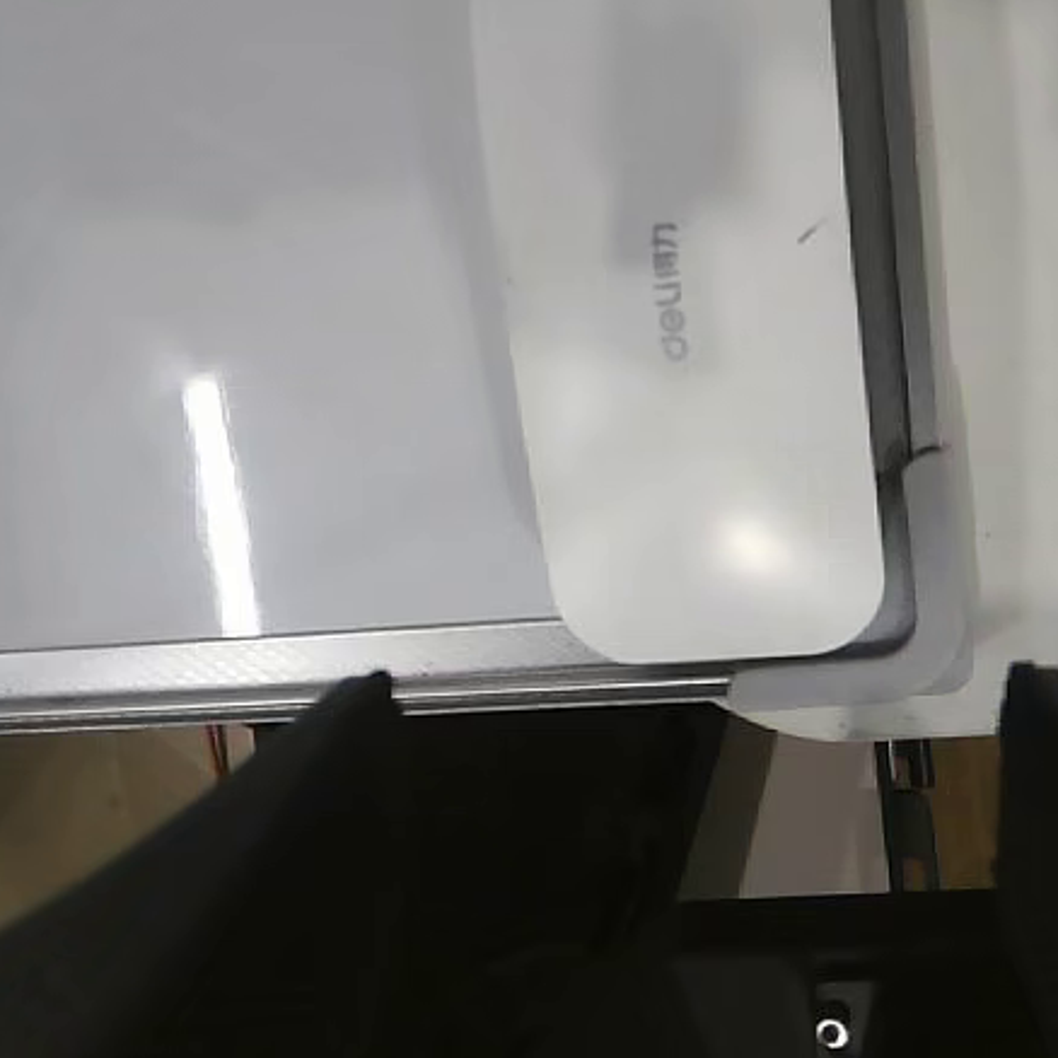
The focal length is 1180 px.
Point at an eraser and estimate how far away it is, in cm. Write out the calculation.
Pixel: (692, 324)
Edges: (506, 322), (855, 291)
Span in pixels = √((855 − 506)² + (322 − 291)²) = 350 px
True span ≈ 6.0 cm
Distance from the camera = focal length × true span ÷ span in pixels = 1180 × 6.0 ÷ 350 = 20.2 cm
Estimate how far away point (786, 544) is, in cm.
20.4
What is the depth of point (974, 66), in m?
0.221
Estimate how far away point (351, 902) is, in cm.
10.3
